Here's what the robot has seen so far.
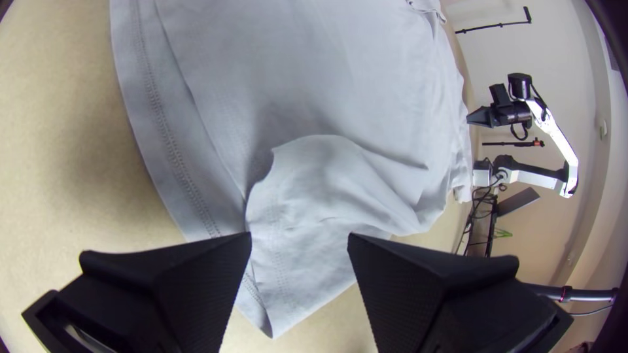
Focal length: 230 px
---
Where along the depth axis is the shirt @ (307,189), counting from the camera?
around 14.0 cm
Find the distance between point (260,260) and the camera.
around 13.2 cm
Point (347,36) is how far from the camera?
around 17.4 cm
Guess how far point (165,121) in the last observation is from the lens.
around 9.6 cm
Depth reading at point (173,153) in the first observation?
around 10.0 cm
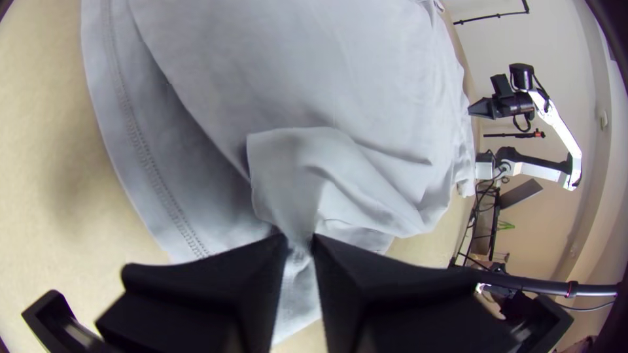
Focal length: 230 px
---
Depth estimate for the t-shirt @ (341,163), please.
around 13.9 cm
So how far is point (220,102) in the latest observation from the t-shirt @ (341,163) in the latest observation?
around 8.0 cm
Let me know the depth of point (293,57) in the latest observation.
around 12.8 cm
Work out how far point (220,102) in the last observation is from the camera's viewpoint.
around 10.4 cm
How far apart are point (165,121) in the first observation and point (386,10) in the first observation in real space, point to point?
around 29.6 cm
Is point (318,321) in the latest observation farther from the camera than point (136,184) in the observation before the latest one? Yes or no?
yes
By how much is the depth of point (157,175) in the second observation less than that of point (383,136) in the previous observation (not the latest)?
11.8 cm
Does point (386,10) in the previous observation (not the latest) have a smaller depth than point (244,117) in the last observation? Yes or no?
no
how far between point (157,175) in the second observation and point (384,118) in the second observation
around 18.1 cm
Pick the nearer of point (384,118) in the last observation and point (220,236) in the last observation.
point (220,236) in the last observation
